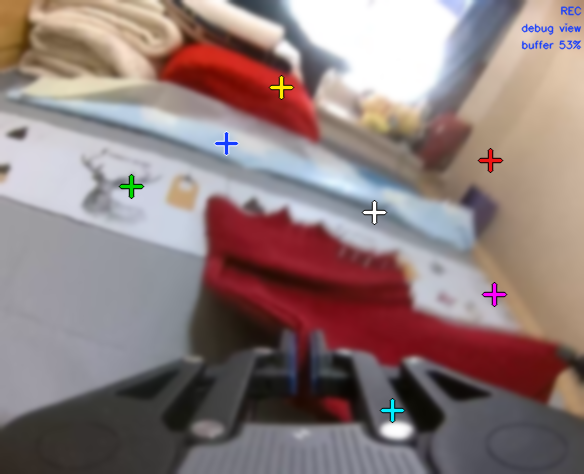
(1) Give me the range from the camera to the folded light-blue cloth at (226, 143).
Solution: 0.927 metres.
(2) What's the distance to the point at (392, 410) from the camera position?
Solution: 0.065 metres.
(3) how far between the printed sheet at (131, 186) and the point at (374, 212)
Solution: 0.784 metres.
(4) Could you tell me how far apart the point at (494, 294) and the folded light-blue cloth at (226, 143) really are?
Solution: 1.094 metres.
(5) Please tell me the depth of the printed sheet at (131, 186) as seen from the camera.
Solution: 0.582 metres.
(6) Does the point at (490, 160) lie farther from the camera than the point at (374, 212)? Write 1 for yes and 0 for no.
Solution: 1
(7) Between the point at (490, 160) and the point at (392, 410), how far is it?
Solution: 2.101 metres.
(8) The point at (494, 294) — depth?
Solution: 1.047 metres.
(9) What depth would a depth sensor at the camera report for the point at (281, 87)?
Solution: 0.975 metres.
